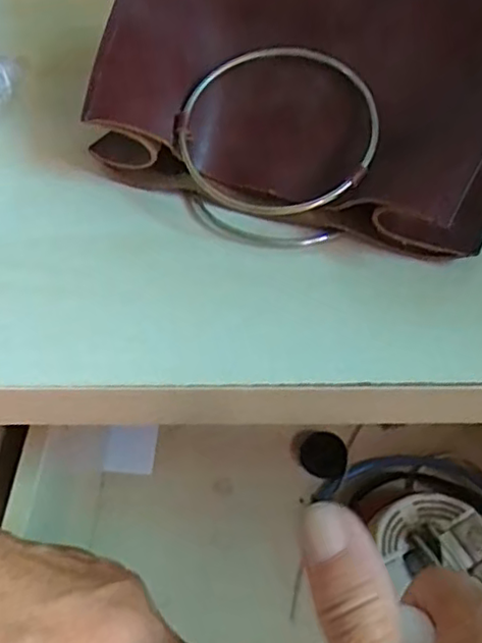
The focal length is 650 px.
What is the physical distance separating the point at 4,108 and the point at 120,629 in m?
0.316

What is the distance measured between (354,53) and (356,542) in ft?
0.780

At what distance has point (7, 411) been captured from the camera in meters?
0.269

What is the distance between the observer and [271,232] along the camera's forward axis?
0.321 meters

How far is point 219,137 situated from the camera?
1.123ft

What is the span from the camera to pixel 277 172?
335 mm

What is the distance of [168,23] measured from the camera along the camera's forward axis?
0.338 m

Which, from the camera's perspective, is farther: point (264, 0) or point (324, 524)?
point (264, 0)

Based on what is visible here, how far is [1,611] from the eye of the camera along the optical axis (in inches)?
8.04

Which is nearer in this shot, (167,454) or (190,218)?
(190,218)

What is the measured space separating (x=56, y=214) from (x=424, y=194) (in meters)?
0.183

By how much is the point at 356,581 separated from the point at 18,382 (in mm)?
151

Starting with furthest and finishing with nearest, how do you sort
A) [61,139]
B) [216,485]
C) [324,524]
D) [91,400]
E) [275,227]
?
[216,485]
[61,139]
[275,227]
[91,400]
[324,524]

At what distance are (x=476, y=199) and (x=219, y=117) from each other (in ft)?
0.453

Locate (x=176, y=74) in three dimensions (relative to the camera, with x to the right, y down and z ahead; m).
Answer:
(-0.034, -0.129, 0.336)

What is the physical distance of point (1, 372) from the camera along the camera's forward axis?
0.265 m

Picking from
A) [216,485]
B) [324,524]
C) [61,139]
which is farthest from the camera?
[216,485]

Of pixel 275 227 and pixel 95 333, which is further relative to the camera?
pixel 275 227

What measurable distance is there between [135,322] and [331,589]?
0.462ft

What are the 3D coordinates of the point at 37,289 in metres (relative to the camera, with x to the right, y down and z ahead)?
(-0.092, -0.014, 0.297)

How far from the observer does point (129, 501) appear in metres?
0.463

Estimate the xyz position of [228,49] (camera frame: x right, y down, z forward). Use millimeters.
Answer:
(-6, -144, 338)

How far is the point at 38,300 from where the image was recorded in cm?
29.2
